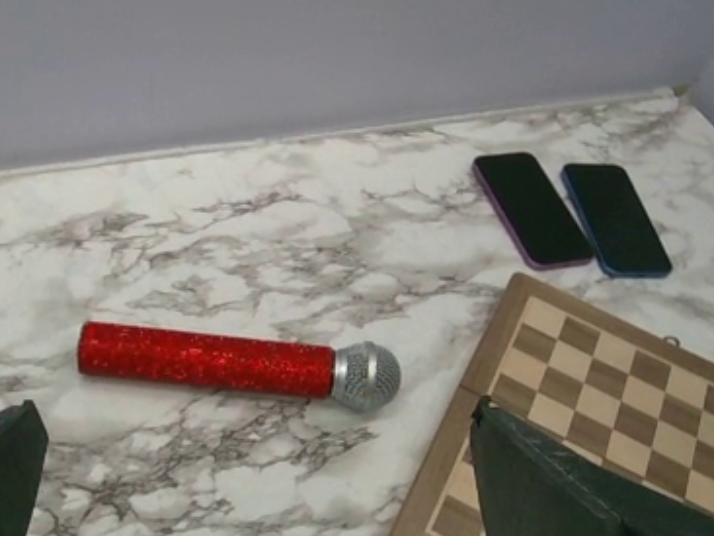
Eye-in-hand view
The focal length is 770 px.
- If a printed copy of the photo were rotated by 180 degrees twice, where would the red glittery tube be, left or right?
A. left B. right
- A
- If this photo were flipped horizontally, would the red glittery tube appear on the left or right side of the gripper?
A. right B. left
- A
